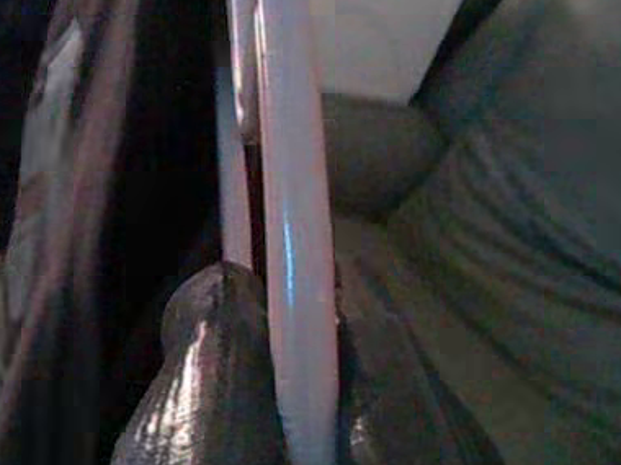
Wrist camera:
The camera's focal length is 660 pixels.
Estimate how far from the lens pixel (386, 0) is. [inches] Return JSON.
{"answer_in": 39}
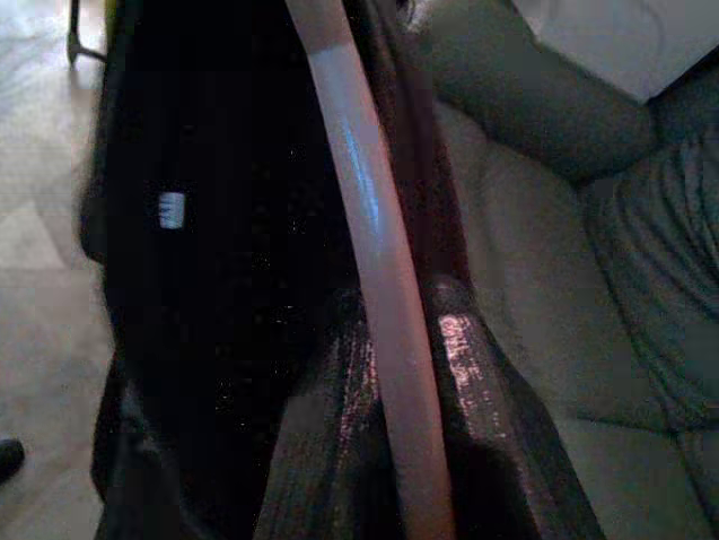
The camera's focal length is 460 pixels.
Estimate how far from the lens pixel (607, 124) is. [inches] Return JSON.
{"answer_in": 34}
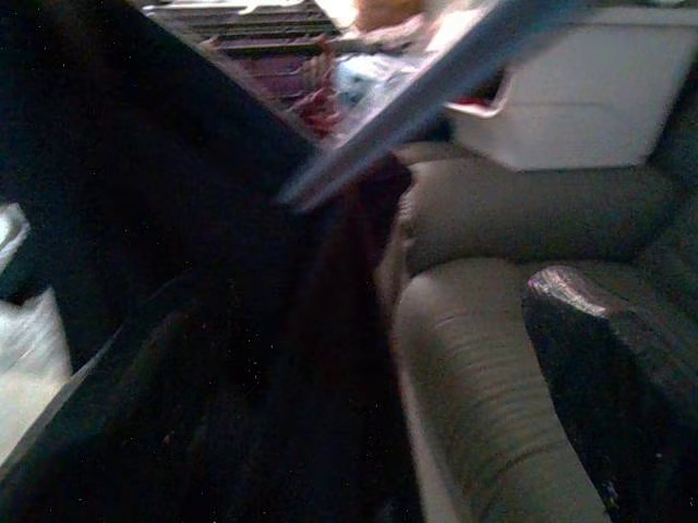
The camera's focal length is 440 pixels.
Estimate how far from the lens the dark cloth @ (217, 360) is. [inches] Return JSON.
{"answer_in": 3}
